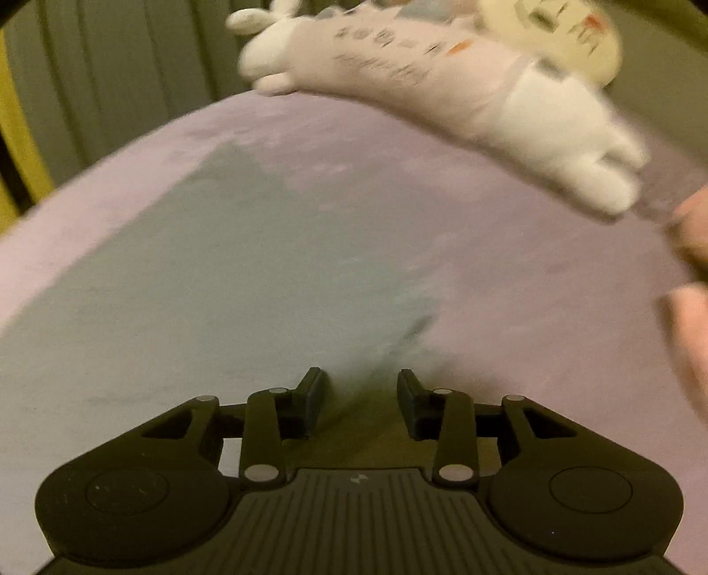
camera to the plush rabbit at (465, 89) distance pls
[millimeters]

311 mm

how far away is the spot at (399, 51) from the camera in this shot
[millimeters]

331 mm

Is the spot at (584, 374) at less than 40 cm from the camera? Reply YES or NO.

YES

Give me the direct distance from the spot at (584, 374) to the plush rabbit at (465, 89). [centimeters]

33 cm

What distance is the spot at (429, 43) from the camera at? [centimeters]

31 cm

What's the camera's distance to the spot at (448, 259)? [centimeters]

24 cm

